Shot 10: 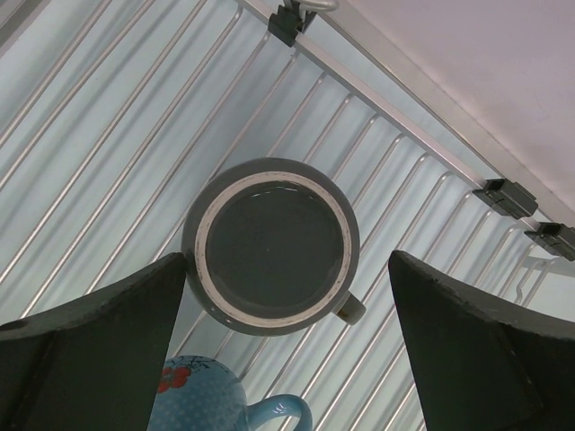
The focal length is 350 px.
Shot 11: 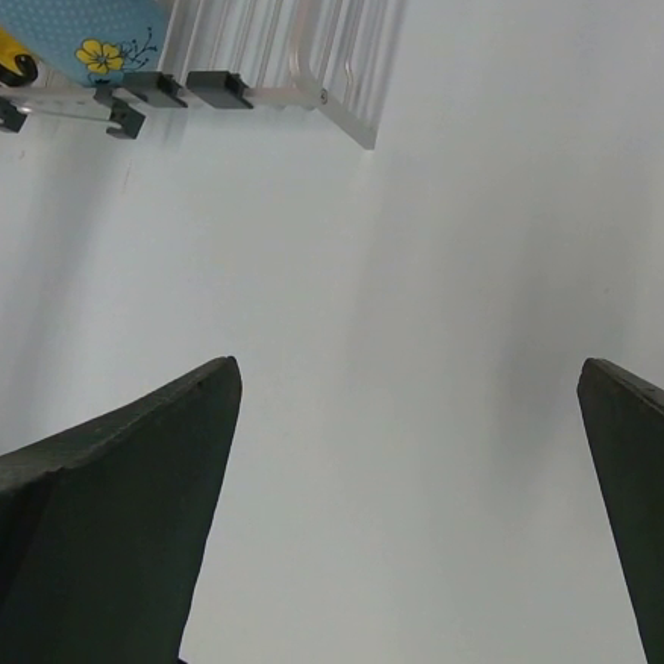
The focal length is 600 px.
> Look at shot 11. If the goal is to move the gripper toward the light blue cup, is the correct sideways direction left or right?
left
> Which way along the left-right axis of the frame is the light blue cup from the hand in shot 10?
left
